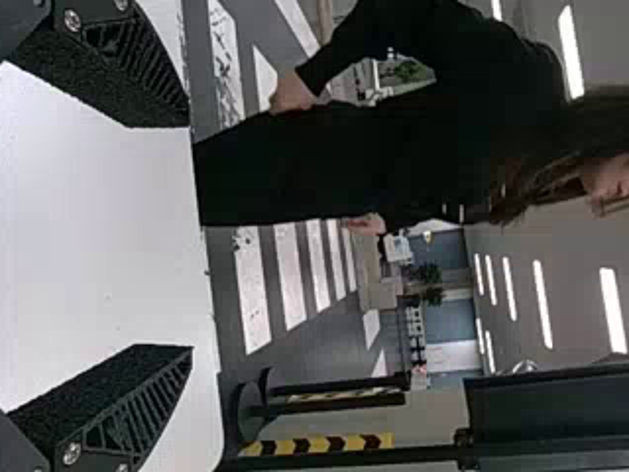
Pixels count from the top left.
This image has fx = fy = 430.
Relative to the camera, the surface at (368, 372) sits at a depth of 653 centimeters.
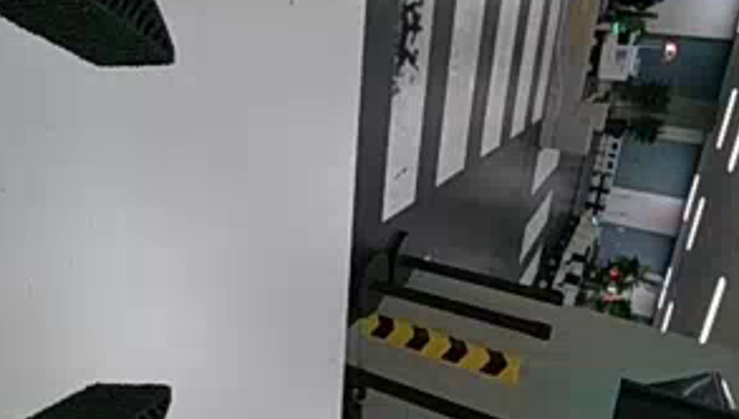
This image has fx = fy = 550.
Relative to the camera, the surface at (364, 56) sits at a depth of 221 centimeters.
